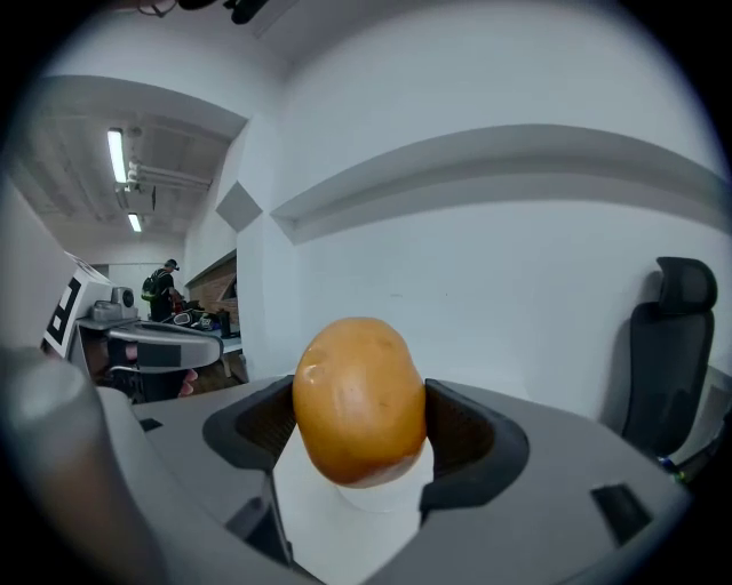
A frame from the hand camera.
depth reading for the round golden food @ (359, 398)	79 mm
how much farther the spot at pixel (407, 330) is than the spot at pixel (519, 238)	205 mm
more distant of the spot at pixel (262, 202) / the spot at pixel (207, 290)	the spot at pixel (207, 290)
